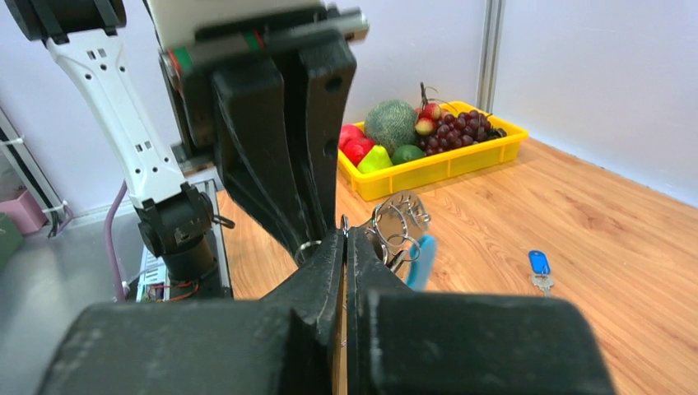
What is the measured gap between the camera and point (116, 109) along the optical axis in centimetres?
39.0

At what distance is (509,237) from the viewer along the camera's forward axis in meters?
0.54

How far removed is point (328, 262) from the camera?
0.10 m

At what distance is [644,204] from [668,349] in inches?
11.56

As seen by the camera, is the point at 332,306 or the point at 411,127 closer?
the point at 332,306

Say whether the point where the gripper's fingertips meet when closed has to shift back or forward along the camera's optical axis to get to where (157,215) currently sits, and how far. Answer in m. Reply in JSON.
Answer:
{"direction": "forward", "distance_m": 0.274}

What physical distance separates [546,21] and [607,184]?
14.28 inches

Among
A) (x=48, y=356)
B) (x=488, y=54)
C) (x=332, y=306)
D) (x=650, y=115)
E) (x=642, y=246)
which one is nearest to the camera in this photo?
(x=332, y=306)

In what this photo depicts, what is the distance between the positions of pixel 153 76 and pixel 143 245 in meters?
0.32

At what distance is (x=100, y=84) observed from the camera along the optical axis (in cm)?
37.8

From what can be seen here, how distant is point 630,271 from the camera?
0.46m

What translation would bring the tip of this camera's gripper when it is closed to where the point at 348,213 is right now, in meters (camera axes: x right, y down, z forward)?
(0.011, 0.014, 0.484)

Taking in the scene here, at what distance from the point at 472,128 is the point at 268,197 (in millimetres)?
629

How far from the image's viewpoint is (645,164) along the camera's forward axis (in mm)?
628

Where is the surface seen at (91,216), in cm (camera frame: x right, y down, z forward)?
(-51.2, 4.1, 70.6)

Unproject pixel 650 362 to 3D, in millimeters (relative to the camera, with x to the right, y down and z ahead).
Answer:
(312, 171, 358)

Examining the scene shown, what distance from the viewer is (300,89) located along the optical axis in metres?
0.13

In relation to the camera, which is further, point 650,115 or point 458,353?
point 650,115

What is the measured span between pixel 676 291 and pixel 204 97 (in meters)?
0.56

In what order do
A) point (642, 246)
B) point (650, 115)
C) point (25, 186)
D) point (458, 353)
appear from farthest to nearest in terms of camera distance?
1. point (25, 186)
2. point (650, 115)
3. point (642, 246)
4. point (458, 353)

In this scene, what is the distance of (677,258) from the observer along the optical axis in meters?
0.47

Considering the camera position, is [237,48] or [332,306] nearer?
[332,306]

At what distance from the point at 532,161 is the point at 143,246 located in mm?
761

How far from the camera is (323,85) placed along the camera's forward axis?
12.8cm

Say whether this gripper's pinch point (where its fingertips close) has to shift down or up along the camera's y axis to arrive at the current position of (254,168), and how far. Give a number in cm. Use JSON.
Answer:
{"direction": "up", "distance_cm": 2.9}

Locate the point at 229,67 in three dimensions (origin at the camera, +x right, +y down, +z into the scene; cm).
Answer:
(-3.7, -4.1, 11.3)

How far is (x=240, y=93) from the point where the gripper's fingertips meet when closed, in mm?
68
